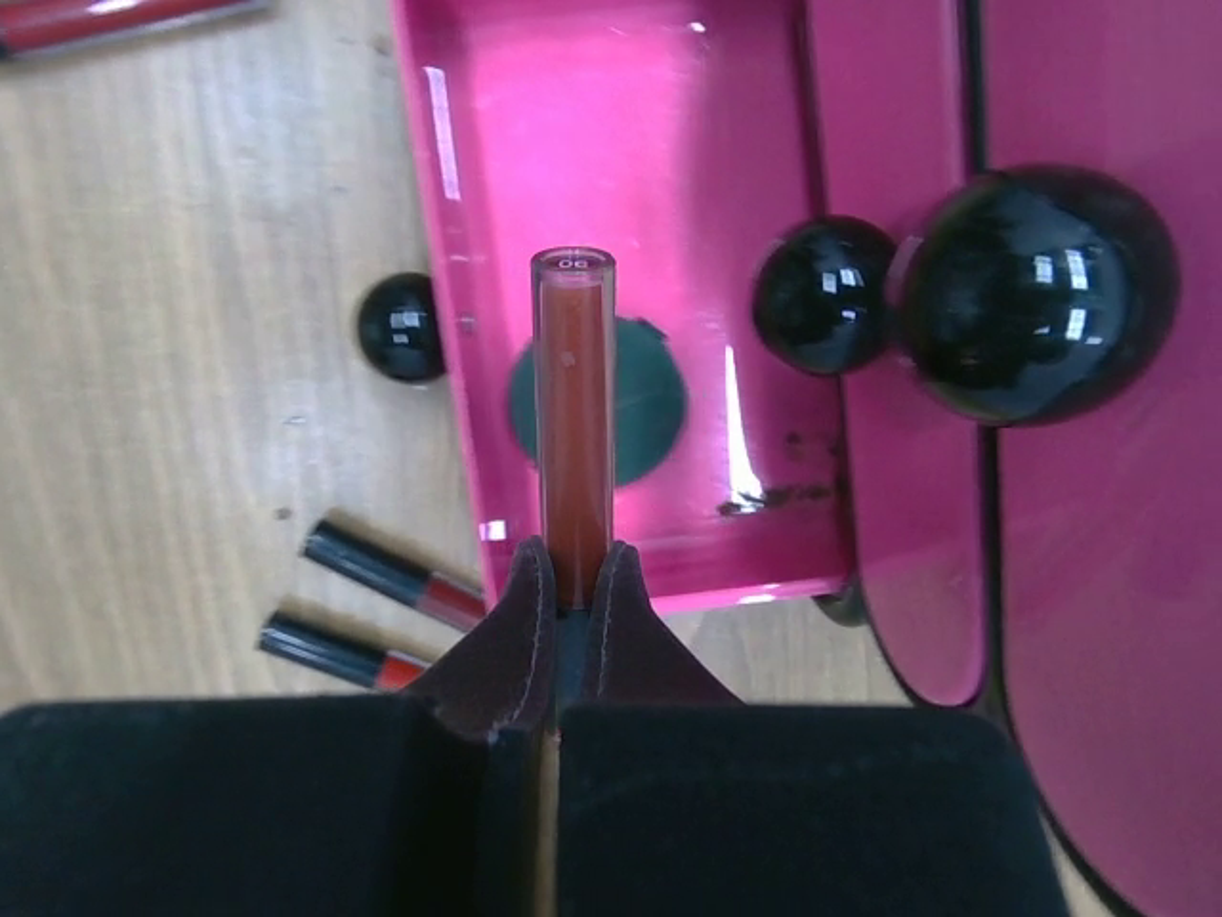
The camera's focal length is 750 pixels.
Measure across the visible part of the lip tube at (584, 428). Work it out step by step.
Physical size ≈ 1.2 cm
Edge pixels: (539, 428), (611, 428)
Apparent size = 611 − 539 = 72 px
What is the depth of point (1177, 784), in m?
0.10
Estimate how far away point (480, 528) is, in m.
0.20
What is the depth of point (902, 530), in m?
0.16
